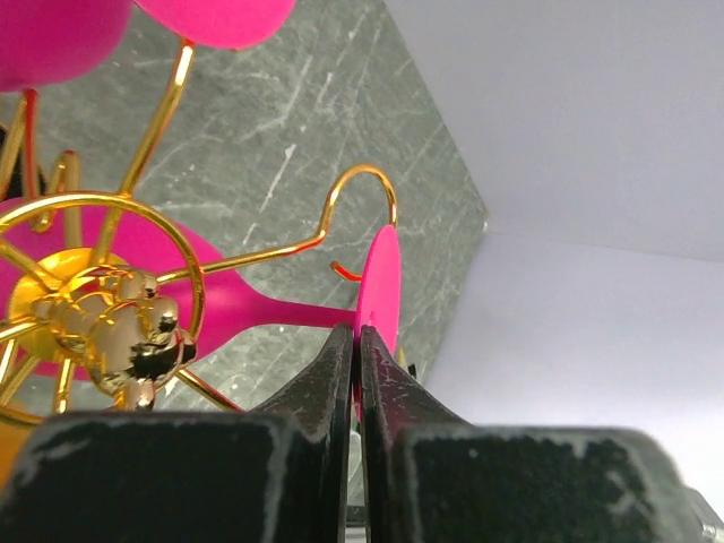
<question>Length of the straight line joining the point at (252, 397) and the point at (115, 152)? Answer in meters.</question>
<answer>0.33</answer>
<question>Length of the straight line joining the point at (432, 458) and the point at (456, 361)? Answer in meters.</question>
<answer>1.01</answer>
<question>Length of the straight line joining the point at (688, 84) and the point at (191, 393)? Answer in meters.</question>
<answer>0.71</answer>
<question>What's the depth of the point at (535, 144) in this frame? Answer in meters.</question>
<answer>0.77</answer>
